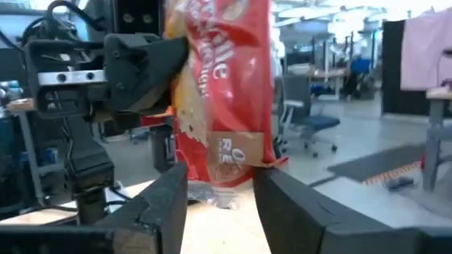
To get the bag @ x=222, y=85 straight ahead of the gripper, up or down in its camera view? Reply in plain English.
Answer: I'd say up.
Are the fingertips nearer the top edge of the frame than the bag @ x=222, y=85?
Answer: No.
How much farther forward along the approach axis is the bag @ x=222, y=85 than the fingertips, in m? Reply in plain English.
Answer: That'd be 0.010 m.
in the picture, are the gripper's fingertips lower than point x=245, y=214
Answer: No.
